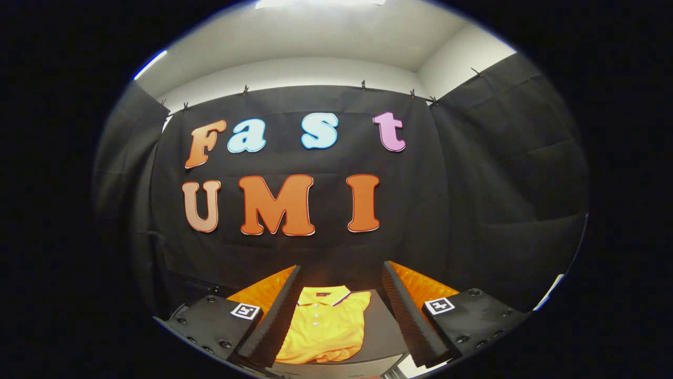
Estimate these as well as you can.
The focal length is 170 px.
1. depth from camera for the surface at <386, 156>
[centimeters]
around 98.2 centimeters
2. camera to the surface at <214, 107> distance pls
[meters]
around 0.850 meters
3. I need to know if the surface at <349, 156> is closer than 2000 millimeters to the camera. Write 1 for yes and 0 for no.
1
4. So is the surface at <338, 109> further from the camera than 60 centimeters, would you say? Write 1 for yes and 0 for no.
1
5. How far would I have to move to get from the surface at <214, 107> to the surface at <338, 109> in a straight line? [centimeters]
around 95.2 centimeters
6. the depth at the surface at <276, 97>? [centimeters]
around 91.9 centimeters
